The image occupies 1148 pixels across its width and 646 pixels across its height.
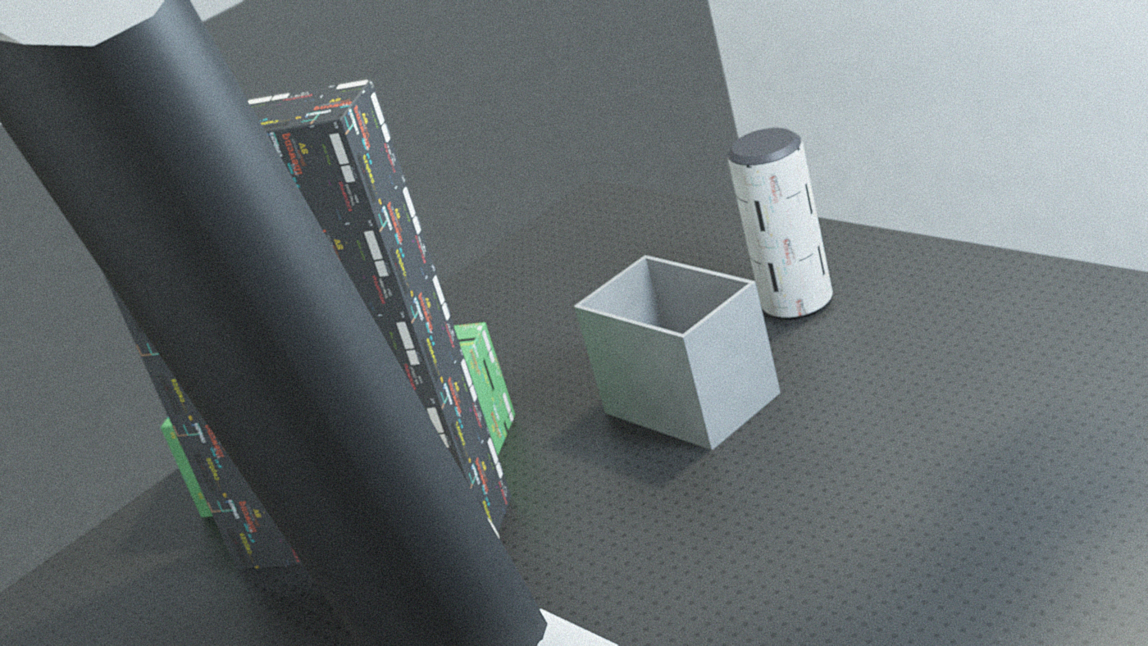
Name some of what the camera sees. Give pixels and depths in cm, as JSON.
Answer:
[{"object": "bin", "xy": [673, 367], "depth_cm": 104.1}]

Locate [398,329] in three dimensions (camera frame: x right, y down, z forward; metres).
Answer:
(-0.104, 0.004, 0.945)

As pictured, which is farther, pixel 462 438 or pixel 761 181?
pixel 761 181

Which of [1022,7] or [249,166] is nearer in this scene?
[249,166]

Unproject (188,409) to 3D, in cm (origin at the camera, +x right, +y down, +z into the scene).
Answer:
(-24.3, 5.4, 101.0)

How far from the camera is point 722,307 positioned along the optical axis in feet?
3.40

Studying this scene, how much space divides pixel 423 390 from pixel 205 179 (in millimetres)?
449

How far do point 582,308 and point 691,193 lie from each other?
2.54 meters

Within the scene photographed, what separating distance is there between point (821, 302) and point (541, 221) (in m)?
0.34

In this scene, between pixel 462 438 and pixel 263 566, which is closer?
pixel 462 438

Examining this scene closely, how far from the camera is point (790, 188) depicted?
1.12 meters

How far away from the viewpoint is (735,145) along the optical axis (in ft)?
3.73

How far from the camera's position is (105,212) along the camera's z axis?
20.65 inches

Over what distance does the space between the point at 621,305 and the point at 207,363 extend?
0.58 metres

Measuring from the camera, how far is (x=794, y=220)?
1.13 meters

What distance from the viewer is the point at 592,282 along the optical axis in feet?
4.28

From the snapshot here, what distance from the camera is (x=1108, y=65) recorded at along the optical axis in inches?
51.29

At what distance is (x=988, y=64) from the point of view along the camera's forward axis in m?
1.38
